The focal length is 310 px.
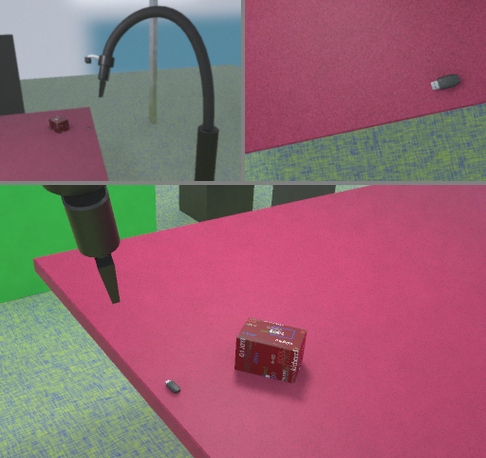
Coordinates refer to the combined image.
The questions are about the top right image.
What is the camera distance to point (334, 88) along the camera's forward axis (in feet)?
1.123

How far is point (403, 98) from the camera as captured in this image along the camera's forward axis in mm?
320

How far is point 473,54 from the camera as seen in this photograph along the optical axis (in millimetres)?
300

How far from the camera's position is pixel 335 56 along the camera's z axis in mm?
342

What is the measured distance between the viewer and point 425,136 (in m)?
0.908

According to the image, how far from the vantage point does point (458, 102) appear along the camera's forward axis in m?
0.304

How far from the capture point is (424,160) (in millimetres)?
909

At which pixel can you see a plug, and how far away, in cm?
(445,82), 29.9 cm
